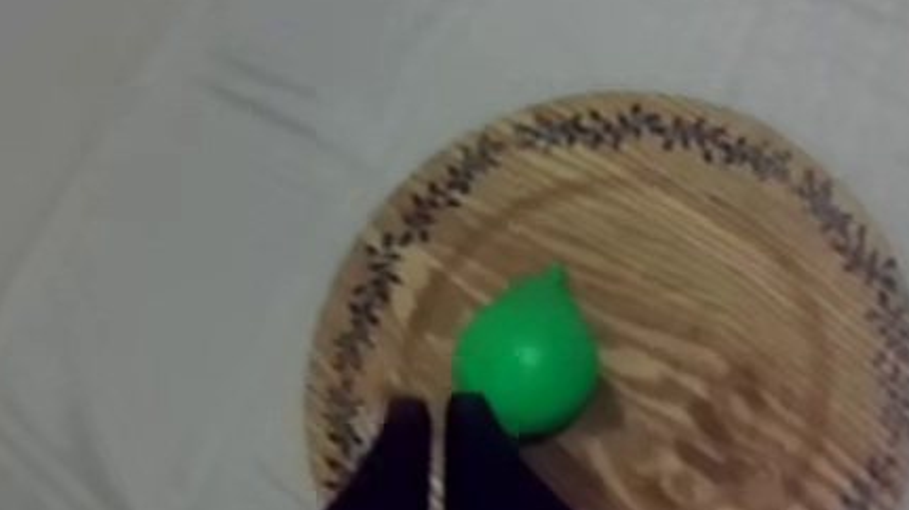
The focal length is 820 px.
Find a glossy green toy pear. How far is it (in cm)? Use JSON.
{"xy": [528, 357], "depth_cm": 38.3}
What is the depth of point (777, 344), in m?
0.395
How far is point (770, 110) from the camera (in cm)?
44.0
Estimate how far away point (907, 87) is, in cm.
41.6
